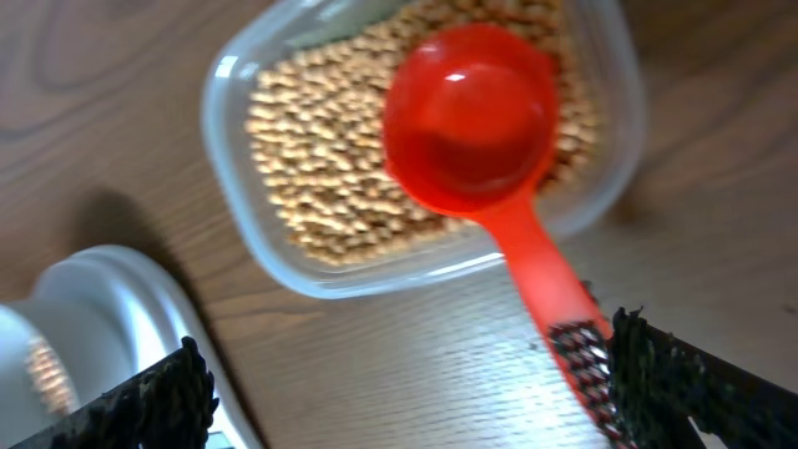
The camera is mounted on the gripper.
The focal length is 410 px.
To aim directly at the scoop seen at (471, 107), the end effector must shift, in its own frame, up.
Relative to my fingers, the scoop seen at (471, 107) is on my right.
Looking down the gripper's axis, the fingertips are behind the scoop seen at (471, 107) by 84 mm.
